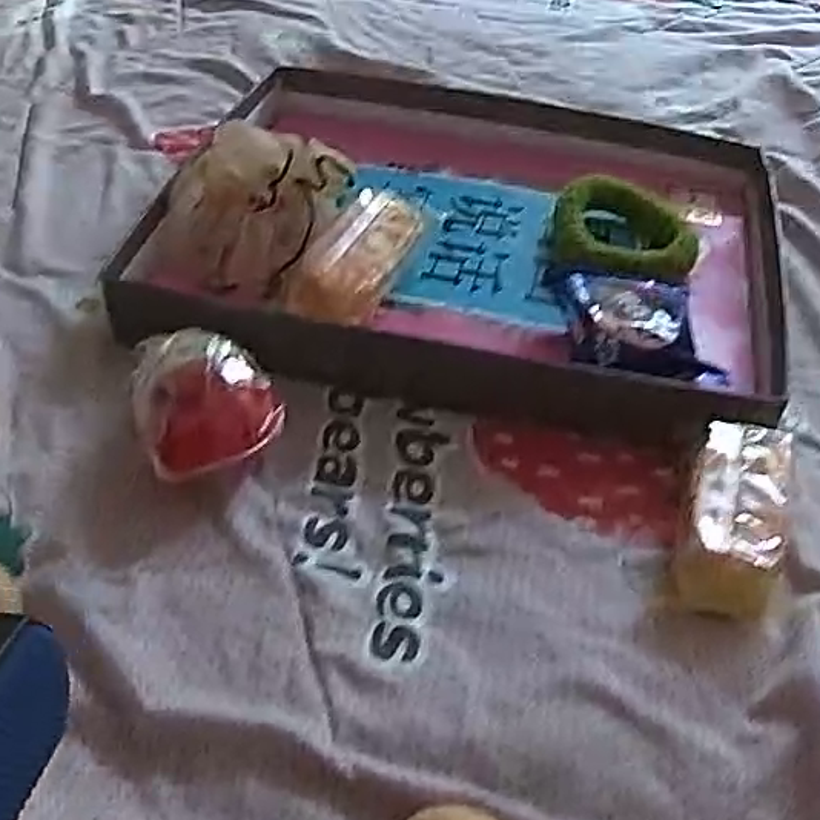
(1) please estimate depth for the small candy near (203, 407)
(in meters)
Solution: about 0.335 meters
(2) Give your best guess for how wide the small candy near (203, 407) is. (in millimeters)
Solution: about 54 millimeters
